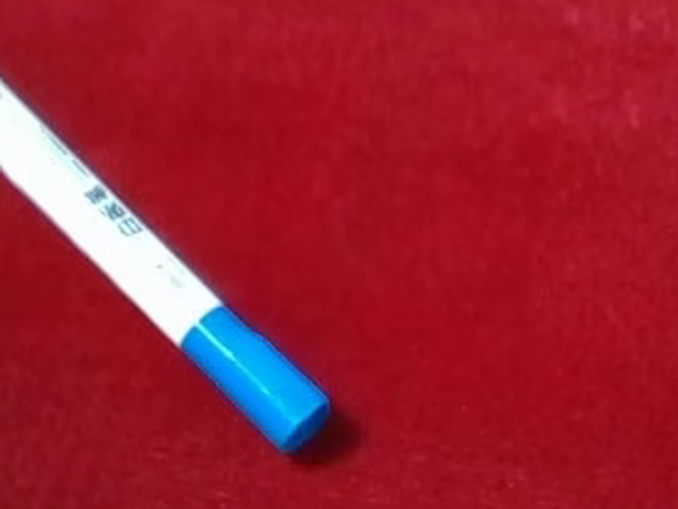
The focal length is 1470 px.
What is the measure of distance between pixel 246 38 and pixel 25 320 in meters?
0.100

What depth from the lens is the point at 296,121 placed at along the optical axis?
40.2cm

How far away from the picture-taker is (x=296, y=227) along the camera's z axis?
388 millimetres

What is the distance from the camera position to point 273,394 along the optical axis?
35.4cm

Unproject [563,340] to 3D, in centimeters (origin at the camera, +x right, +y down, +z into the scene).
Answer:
(5.7, 2.2, 37.5)

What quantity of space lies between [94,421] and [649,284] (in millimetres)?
145

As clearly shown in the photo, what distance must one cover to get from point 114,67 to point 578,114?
0.129 metres

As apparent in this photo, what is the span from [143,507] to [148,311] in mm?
48

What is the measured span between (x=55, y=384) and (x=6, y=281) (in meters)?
0.032

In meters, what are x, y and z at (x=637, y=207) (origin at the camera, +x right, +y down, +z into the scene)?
(0.080, -0.012, 0.392)

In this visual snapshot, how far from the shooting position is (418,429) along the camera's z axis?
0.365 m

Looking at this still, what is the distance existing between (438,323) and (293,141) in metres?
0.065

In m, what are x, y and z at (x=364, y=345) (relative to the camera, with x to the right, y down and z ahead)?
(0.007, 0.023, 0.374)

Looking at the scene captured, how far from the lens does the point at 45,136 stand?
390mm

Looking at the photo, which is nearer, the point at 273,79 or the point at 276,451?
the point at 276,451

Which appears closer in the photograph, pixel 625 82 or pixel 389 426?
pixel 389 426

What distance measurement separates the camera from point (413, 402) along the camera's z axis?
14.46 inches

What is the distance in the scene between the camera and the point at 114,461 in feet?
1.184

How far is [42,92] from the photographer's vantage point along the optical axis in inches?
15.99

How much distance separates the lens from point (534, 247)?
0.386m

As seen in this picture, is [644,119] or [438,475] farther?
[644,119]
